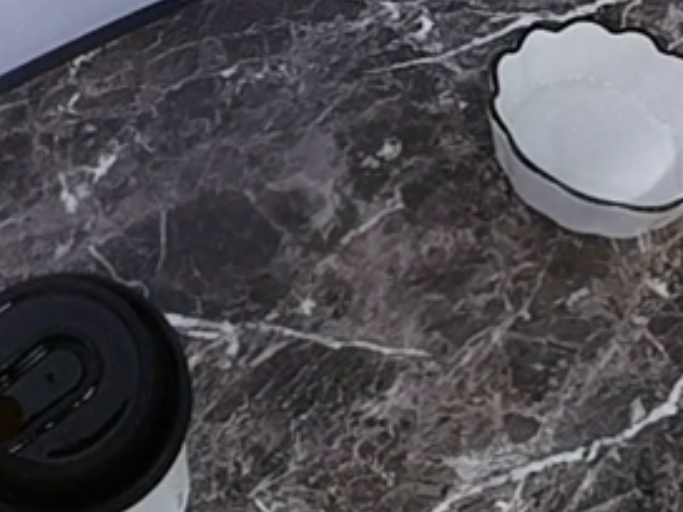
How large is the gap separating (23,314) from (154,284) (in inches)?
5.83

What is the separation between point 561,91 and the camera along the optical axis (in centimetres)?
49.2

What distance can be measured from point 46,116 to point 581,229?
1.013 feet

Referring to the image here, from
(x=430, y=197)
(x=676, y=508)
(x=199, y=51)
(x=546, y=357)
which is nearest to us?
(x=676, y=508)

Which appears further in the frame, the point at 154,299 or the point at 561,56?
the point at 561,56

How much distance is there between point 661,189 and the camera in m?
0.456

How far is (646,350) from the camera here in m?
0.413

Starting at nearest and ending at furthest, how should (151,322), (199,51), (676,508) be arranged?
1. (151,322)
2. (676,508)
3. (199,51)

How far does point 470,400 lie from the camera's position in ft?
1.297

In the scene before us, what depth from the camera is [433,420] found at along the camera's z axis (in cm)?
39.0

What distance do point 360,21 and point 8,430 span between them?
36.4 centimetres

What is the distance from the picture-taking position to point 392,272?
433mm

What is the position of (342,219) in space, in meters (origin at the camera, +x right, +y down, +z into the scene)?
(0.001, -0.019, 0.448)

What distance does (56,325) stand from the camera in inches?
10.78

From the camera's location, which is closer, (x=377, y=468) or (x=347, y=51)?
(x=377, y=468)

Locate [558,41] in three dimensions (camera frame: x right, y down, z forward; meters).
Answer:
(0.125, -0.125, 0.479)

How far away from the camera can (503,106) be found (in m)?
0.452

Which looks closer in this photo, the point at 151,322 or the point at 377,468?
the point at 151,322

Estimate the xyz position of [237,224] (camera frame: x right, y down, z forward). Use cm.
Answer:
(-5.4, -1.6, 44.5)

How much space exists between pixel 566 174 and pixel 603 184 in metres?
0.022

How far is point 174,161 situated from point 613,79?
26.2cm

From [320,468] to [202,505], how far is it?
0.180ft

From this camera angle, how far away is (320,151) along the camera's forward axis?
47.3 centimetres
